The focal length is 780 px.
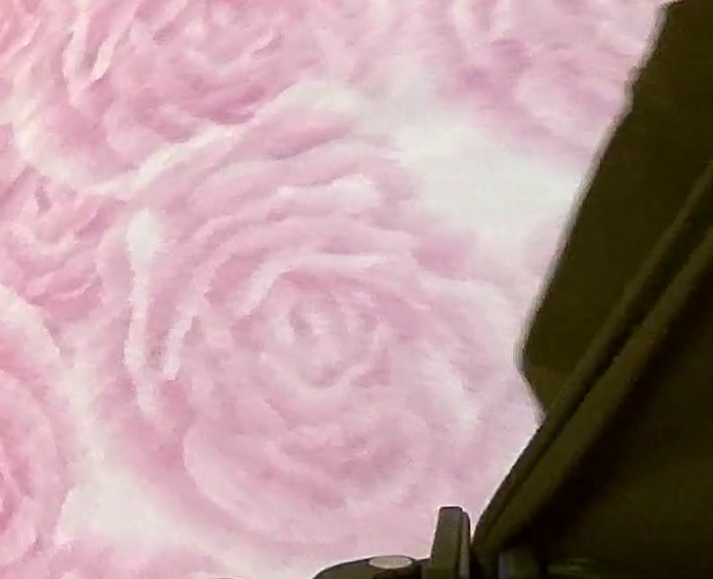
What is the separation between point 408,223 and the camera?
23.5 centimetres

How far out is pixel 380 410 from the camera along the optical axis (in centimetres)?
22.1

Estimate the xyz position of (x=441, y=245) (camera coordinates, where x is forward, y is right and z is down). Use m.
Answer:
(0.231, 0.025, -0.013)

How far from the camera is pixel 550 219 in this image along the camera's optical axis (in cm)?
22.7

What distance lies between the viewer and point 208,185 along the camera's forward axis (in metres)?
0.25

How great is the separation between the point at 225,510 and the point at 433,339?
0.264ft

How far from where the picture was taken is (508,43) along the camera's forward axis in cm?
24.4

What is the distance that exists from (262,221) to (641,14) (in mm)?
143

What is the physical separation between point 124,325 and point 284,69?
0.10 metres

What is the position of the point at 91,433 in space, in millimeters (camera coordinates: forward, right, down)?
(239, -87, 44)

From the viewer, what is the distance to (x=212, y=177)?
252 mm

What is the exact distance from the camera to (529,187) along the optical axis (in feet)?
0.76

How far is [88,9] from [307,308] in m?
0.16

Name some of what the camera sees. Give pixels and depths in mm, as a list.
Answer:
- pink rose-patterned bedspread [135, 196]: 257 mm

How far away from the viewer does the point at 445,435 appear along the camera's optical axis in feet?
0.70
